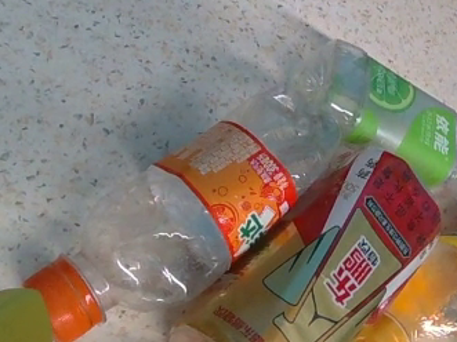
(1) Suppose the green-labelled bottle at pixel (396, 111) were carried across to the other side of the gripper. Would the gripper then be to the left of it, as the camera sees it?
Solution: No
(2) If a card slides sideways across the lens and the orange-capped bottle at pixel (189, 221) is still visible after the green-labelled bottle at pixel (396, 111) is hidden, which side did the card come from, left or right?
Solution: Right
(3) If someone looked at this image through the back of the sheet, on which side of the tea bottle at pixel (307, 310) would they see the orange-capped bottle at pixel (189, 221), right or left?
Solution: Right
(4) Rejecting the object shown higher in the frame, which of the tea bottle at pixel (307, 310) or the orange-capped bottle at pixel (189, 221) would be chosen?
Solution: The tea bottle
